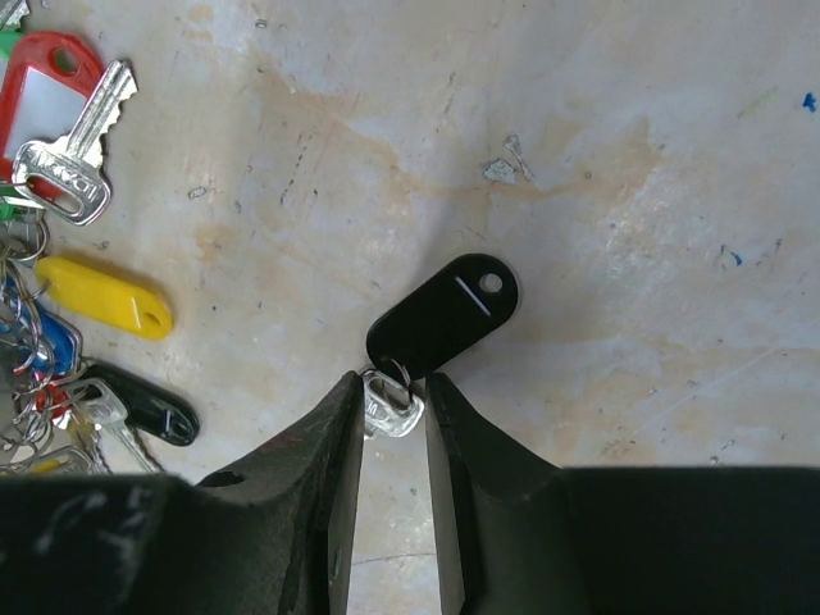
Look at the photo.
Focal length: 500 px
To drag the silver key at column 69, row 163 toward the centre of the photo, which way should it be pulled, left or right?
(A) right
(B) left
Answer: A
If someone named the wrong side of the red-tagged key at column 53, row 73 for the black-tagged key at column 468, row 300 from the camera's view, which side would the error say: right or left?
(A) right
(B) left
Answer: B
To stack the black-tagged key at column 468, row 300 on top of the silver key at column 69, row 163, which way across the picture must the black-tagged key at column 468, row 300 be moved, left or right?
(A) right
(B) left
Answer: B
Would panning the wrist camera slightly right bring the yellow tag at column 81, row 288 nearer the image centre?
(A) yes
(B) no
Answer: B
